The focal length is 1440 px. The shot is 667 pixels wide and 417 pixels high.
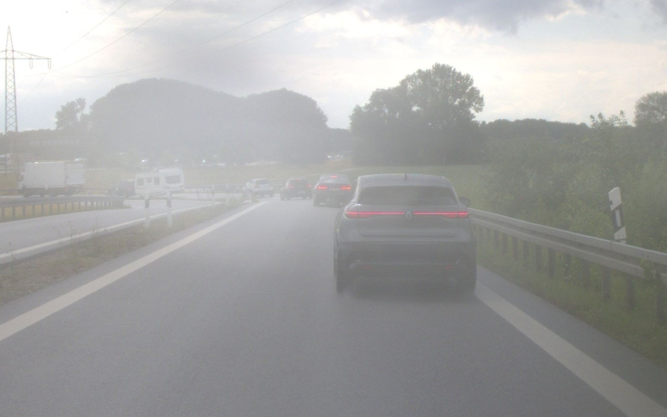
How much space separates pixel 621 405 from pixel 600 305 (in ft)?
21.1

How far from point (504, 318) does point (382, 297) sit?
2351 mm

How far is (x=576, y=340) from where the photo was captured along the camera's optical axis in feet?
44.4

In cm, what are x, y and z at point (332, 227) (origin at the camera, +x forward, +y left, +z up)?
(1668, 1, -22)

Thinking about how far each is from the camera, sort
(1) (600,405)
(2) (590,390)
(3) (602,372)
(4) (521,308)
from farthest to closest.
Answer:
(4) (521,308) → (3) (602,372) → (2) (590,390) → (1) (600,405)

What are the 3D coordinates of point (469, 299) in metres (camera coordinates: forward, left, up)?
(16.79, -1.59, -1.05)

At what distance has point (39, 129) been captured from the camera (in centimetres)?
1524

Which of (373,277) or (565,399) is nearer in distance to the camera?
(565,399)

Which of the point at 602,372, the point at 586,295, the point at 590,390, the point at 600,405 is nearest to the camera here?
the point at 600,405

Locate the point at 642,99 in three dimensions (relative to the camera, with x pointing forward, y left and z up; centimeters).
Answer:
(1538, -331, 116)

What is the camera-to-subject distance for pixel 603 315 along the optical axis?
1527 centimetres

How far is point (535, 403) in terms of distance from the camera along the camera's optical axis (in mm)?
9648

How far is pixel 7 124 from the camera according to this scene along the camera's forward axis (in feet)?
50.1

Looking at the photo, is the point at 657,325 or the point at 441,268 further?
the point at 441,268

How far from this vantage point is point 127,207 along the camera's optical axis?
4007 centimetres

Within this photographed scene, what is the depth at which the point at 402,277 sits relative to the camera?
1684cm

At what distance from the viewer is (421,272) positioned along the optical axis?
663 inches

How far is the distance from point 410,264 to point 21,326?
186 inches

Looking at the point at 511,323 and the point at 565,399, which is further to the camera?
the point at 511,323

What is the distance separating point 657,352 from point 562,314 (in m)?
3.38

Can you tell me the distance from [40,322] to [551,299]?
20.7ft

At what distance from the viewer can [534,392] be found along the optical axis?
9.98 m

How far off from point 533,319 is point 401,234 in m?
2.27
